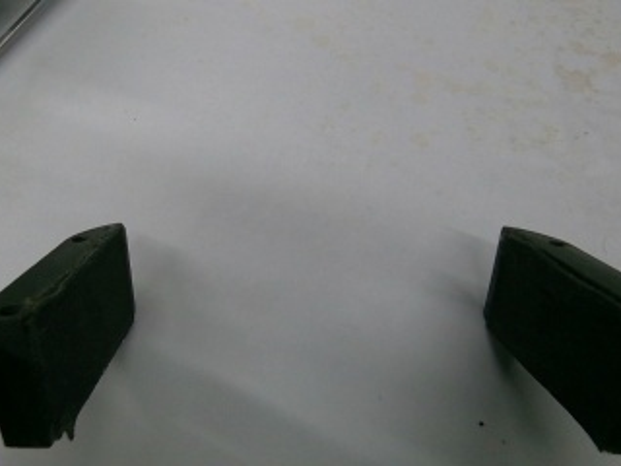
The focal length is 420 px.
In this image, the depth of the point at (517, 321) is roughly 10cm.
The image puts the point at (515, 433) at a depth of 12cm.
The camera's distance to the point at (214, 148) comes out to 16cm.
The point at (185, 362) appears at a camera distance of 13cm.
The camera's distance to the point at (319, 334) comes out to 14cm.
